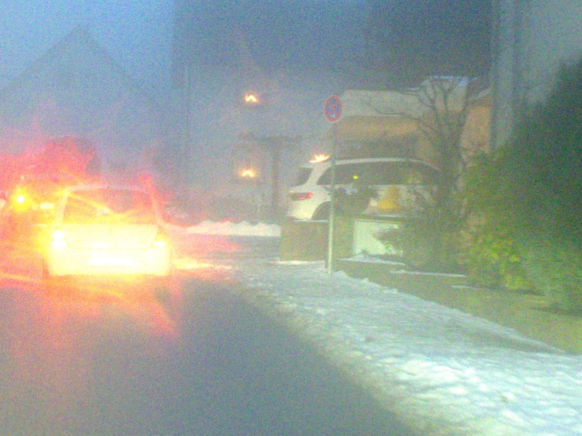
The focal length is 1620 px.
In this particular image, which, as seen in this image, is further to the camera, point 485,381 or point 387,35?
point 387,35

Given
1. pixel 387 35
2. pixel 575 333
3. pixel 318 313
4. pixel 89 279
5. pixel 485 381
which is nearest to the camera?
pixel 485 381

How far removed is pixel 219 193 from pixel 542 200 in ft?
147

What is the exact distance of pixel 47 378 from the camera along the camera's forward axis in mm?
12263

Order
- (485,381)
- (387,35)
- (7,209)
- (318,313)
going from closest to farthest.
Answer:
1. (485,381)
2. (318,313)
3. (387,35)
4. (7,209)

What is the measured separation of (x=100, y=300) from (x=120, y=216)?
1.05 meters

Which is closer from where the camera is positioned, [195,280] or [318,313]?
[318,313]

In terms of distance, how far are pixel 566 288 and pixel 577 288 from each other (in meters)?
0.12

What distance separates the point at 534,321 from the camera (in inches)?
607

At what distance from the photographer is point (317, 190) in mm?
30230

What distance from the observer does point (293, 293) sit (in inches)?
771

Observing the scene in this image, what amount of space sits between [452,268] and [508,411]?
1087 cm

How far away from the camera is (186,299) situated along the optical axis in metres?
19.7

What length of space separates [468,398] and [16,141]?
208ft

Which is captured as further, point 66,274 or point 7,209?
point 7,209

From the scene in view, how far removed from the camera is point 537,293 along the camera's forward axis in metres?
16.0

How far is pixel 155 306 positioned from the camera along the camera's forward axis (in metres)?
19.7

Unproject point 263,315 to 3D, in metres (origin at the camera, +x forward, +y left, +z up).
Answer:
(17.81, 0.31, -1.07)

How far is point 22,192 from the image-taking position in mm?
33145

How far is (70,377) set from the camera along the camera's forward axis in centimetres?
1241

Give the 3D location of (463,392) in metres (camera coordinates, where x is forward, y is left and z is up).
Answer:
(11.12, -1.18, -1.19)

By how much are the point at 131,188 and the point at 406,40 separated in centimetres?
465

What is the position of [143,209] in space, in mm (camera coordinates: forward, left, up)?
(19984, 1829, 106)
